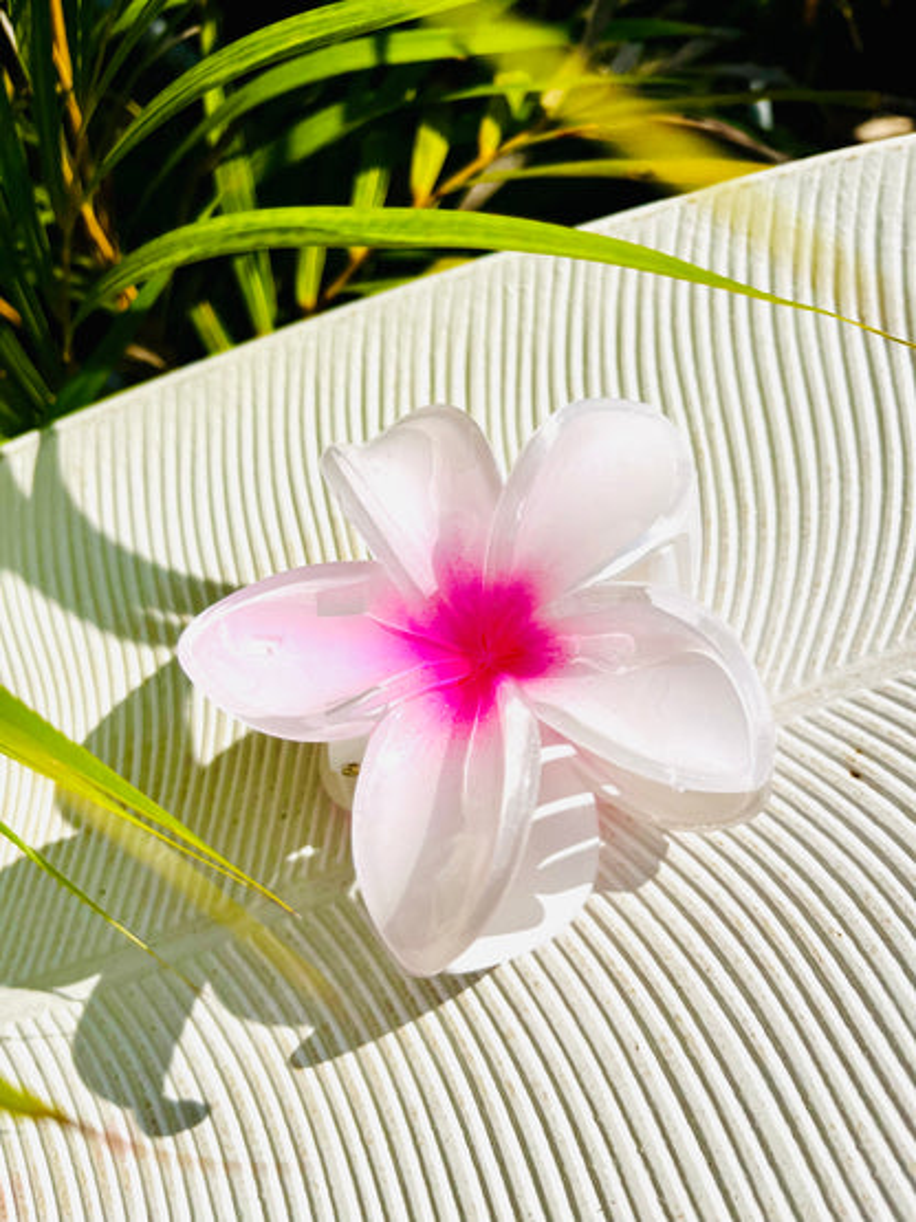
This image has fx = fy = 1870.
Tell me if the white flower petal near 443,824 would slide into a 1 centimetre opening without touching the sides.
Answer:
no
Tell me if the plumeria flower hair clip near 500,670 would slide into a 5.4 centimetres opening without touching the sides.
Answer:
no
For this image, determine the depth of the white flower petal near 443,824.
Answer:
The white flower petal near 443,824 sits about 23.3 centimetres away.
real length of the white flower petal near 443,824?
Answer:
That's around 3.7 centimetres.
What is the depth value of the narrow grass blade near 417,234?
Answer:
The depth is 25.0 centimetres.
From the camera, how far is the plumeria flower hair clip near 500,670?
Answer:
Around 24.4 centimetres.
